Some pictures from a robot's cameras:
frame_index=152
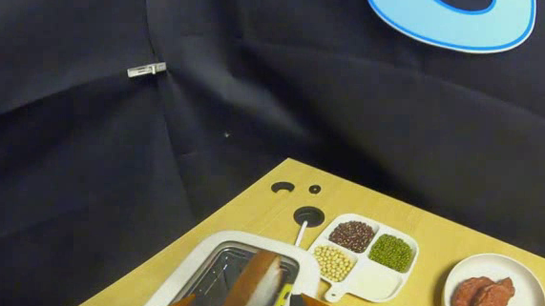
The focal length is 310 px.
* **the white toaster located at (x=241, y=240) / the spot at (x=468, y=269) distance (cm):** 36.8
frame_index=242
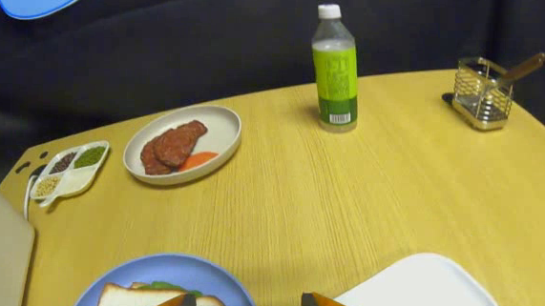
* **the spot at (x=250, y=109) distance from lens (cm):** 60.0
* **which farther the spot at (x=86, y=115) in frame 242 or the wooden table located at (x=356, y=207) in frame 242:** spot at (x=86, y=115) in frame 242
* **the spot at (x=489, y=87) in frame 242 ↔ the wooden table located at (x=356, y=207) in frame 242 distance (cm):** 30.4
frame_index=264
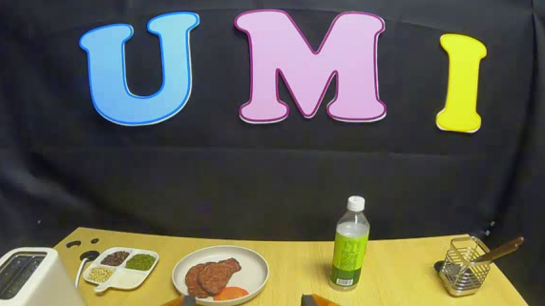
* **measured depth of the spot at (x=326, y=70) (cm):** 70.8
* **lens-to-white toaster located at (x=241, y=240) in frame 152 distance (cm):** 28.5
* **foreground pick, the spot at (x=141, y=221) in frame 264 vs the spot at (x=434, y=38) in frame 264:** spot at (x=434, y=38) in frame 264
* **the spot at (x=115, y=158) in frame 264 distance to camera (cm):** 78.1
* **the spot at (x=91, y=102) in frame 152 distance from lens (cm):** 63.0
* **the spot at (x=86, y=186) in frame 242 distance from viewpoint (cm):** 44.8
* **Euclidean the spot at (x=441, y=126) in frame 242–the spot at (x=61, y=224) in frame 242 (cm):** 62.3
